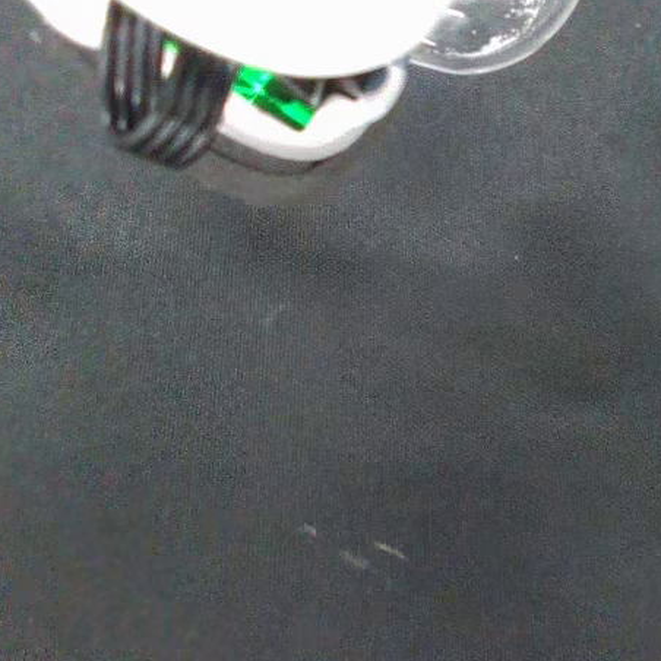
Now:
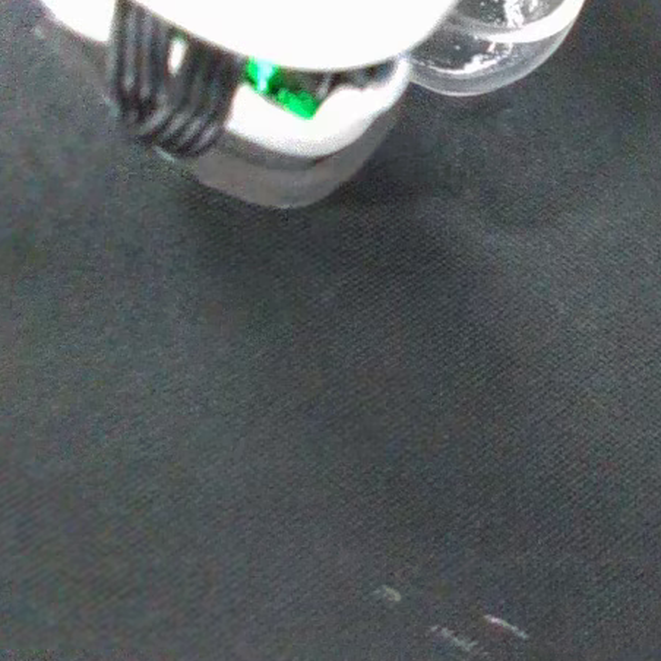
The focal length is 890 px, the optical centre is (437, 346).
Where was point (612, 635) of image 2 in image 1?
[468, 556]
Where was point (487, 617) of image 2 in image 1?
[379, 545]
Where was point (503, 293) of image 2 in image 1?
[398, 312]
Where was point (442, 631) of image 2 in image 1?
[345, 555]
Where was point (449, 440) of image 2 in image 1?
[355, 420]
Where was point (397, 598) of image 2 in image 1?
[314, 533]
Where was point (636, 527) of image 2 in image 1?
[490, 481]
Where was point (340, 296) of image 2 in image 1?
[276, 316]
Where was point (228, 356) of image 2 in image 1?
[193, 361]
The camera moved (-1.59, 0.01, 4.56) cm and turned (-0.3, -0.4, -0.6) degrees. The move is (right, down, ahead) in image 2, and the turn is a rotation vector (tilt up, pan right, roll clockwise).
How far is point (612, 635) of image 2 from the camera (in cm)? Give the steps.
Same point in image 1: (468, 556)
Lens distortion: small
Corrected for the turn = (468, 556) rotated by (0.3, 0.4, 0.6) degrees = (472, 551)
Parallax in x = 472 - 612 = -140 px
Pixels from centre = 472 - 437 = 35 px
Depth = (focal length * move right - pixels from centre * move ahead) / parallax = (890 * (-1.59) - 35 * 4.56) / (-140) = (-1415.1 - 159.6) / (-140) = -1574.7 / (-140) = 11.2 cm
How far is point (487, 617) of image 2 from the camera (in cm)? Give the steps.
Same point in image 1: (379, 545)
Lens distortion: small
Corrected for the turn = (379, 545) rotated by (0.3, 0.4, 0.6) degrees = (383, 539)
Parallax in x = 383 - 487 = -104 px
Pixels from centre = 383 - 437 = -54 px
Depth = (focal length * move right - pixels from centre * move ahead) / parallax = (890 * (-1.59) - (-54) * 4.56) / (-104) = (-1415.1 - (-246.24)) / (-104) = -1168.86 / (-104) = 11.2 cm
